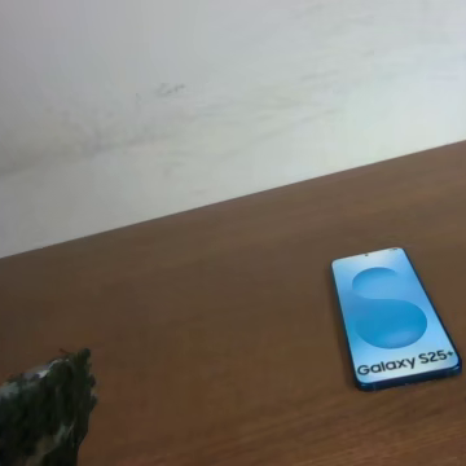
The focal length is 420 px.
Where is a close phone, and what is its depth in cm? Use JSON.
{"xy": [401, 348], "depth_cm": 31.3}
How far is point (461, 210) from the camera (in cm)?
47.4
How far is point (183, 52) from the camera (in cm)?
53.1
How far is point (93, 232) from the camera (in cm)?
62.2
